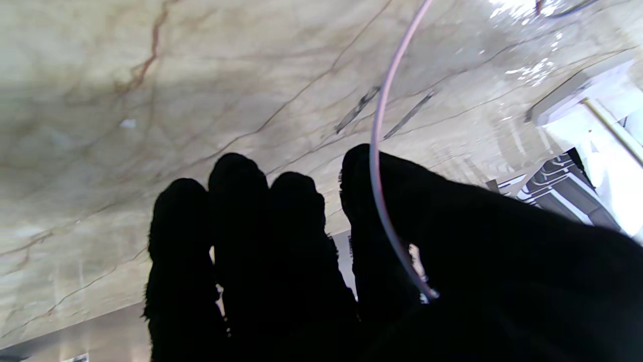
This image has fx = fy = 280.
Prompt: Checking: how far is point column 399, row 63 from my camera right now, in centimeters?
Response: 14.0

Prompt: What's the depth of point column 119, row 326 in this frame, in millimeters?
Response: 371

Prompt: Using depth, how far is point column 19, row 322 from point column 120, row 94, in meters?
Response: 0.314

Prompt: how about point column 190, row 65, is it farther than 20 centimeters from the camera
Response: no

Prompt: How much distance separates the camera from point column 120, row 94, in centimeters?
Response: 9.5

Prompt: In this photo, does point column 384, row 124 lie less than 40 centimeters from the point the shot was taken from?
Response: yes

